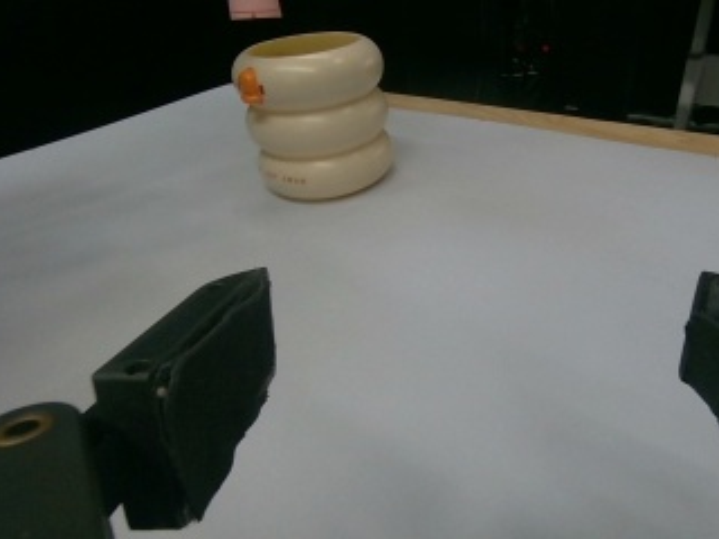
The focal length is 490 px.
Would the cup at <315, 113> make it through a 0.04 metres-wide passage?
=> No
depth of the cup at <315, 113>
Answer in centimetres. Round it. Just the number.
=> 32
